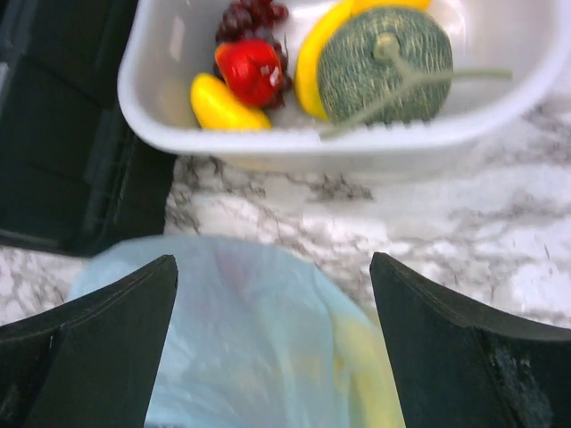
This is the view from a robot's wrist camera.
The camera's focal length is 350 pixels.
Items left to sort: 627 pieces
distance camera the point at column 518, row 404 approx. 5.9 centimetres
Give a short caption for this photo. Gripper near a bin of colorful fruit
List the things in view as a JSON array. ["white bin", "round green fruit", "long yellow fruit", "small yellow fruit", "red fruit", "dark red grape-like bunch", "light blue sheet", "black container", "marbled surface", "black gripper fingers"]
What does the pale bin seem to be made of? It seems to be made of smooth white plastic.
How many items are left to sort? 627 pieces
